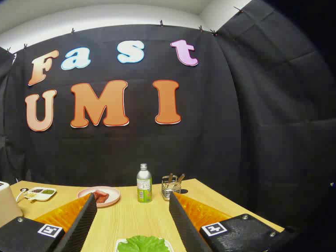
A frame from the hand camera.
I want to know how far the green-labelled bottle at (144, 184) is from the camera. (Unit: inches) The green-labelled bottle at (144, 184) sits about 21.2 in away.
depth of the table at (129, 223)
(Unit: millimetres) It's 377 mm away.
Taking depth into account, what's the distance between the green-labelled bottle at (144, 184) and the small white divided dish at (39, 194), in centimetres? 53.0 cm or so.
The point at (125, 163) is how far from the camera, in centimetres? Roughly 82.3 cm from the viewpoint.
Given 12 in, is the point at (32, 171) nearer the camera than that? nope
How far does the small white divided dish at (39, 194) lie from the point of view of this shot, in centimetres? That's 41.1 cm.
